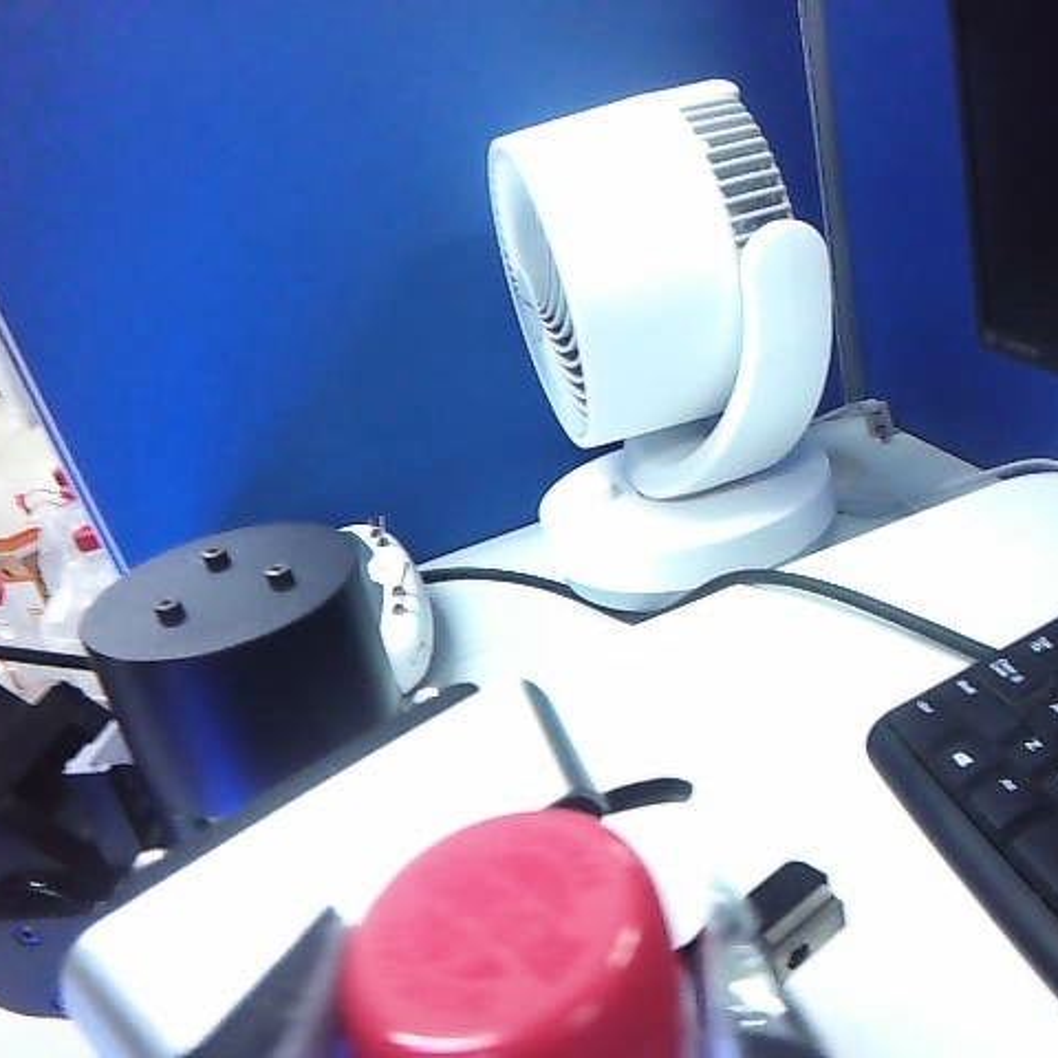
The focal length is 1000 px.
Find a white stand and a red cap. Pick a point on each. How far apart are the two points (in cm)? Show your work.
White stand: pixel (631, 552), depth: about 63.6 cm
Red cap: pixel (516, 942), depth: about 8.8 cm
Offset across the image: about 2.5 cm
Depth offset = 63.6 - 8.8 = 54.8 cm
Straight-line distance = sqrt(offset across the image^2 + depth offset^2) = sqrt(2.5^2 + 54.8^2) = 54.9 cm
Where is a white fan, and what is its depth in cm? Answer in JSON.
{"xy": [668, 281], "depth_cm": 55.2}
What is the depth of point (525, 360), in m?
0.775
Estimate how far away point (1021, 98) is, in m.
0.361
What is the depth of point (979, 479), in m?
0.653
